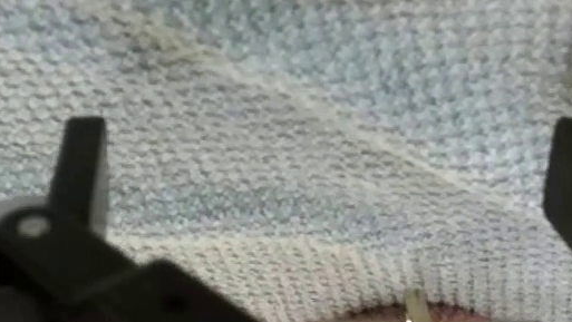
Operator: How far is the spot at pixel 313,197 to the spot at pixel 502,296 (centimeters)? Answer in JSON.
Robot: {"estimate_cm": 8.1}
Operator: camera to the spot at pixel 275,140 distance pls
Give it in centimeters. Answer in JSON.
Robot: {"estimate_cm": 19.5}
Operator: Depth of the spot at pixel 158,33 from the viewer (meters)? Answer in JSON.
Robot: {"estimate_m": 0.164}
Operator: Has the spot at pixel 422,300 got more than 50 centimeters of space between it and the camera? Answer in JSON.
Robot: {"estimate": false}
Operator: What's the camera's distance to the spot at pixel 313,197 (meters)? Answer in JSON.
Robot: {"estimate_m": 0.215}
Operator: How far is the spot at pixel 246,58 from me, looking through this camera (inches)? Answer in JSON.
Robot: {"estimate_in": 6.7}
